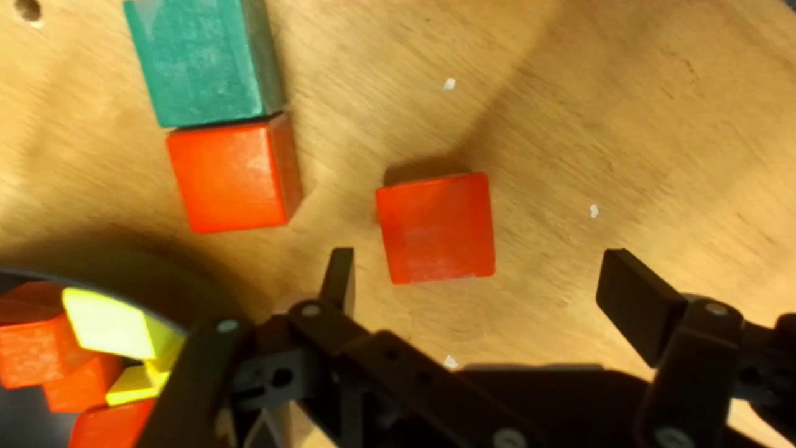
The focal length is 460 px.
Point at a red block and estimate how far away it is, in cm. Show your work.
Location: (438, 231)
Edge pixels: (381, 234), (492, 223)
Size in pixels = √((492 − 381)² + (234 − 223)²) = 112 px
Actual size ≈ 4.0 cm
Depth = focal length × actual size ÷ size in pixels = 460 × 4.0 ÷ 112 = 16.4 cm
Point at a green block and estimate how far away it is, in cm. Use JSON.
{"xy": [199, 59], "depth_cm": 14.6}
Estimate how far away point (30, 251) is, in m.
0.20
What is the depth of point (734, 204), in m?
0.20
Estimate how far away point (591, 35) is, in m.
0.17
